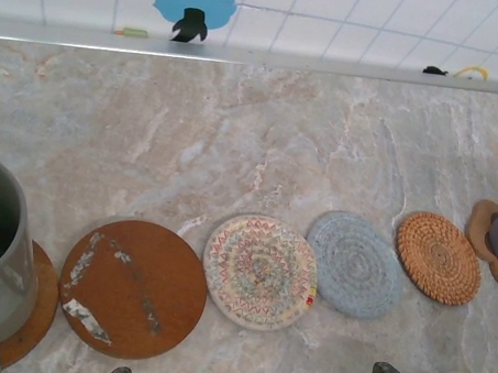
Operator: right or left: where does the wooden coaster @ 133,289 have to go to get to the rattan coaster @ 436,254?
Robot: Right
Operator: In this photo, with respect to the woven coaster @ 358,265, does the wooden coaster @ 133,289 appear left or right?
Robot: Left
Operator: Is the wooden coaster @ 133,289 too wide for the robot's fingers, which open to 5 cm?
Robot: Yes
